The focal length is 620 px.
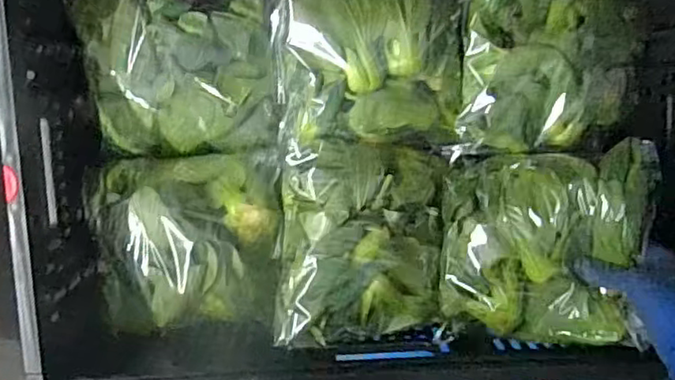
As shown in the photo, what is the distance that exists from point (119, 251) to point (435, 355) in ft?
1.035

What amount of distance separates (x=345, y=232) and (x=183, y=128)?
0.189m

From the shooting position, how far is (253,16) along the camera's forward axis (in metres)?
0.560

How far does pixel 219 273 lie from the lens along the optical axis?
61.0cm

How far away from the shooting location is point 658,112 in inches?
22.27

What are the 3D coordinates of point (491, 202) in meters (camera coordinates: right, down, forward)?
(0.140, 0.011, 0.558)

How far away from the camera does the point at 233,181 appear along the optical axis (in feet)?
2.007

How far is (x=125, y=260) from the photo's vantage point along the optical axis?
602 millimetres

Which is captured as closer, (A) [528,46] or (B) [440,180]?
(A) [528,46]

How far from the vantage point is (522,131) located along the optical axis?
1.869 ft

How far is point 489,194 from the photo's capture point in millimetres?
563

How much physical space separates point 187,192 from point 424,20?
0.277m

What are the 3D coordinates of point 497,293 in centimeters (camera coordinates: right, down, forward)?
(14.4, 9.2, 55.5)

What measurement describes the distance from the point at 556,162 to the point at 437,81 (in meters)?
0.132

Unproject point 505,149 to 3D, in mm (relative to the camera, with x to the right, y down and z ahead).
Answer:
(162, -39, 589)

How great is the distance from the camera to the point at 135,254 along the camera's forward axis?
60.0 cm

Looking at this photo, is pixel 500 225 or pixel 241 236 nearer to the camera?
pixel 500 225

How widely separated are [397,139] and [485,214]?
11.8cm

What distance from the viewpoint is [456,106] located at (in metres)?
0.592

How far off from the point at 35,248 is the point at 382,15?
36.7cm
